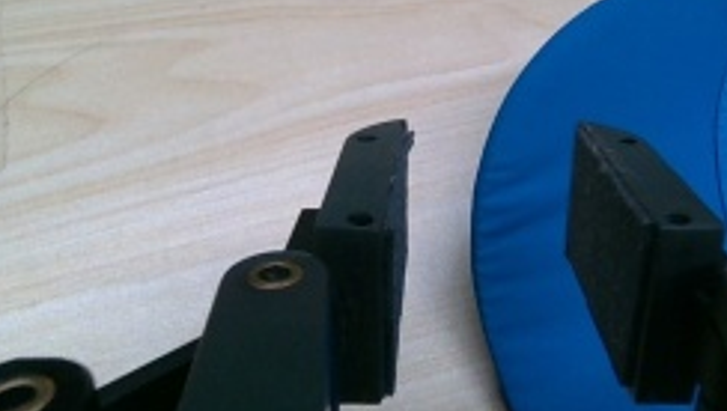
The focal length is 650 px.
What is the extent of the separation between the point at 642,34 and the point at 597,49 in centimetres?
1.5

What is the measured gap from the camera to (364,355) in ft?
0.28

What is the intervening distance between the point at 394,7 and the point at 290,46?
0.118 ft

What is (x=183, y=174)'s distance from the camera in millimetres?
173

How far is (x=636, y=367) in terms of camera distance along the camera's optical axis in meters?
0.08

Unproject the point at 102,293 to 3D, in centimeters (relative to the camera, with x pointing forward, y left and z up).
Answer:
(15.6, 5.8, -2.0)

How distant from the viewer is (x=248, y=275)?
77 millimetres

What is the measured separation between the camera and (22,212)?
6.59 inches

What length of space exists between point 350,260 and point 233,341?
0.79 inches

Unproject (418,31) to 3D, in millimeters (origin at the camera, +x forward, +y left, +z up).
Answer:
(199, -18, 54)

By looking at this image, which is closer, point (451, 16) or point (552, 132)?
point (552, 132)

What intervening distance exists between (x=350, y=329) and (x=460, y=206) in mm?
87

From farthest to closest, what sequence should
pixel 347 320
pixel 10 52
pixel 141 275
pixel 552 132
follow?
1. pixel 10 52
2. pixel 141 275
3. pixel 552 132
4. pixel 347 320

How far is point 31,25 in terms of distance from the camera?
7.85 inches

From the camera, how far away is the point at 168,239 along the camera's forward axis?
16.3 centimetres

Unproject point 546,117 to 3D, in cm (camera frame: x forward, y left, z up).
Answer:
(13.3, -3.9, 1.9)

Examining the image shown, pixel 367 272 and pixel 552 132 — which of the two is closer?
pixel 367 272

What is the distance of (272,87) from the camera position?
187mm

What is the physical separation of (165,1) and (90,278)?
0.09m

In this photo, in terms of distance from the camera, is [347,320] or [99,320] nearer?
[347,320]

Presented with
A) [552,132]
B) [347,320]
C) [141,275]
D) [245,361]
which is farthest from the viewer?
[141,275]

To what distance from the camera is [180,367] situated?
7.6 cm

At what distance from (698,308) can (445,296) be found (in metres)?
0.08
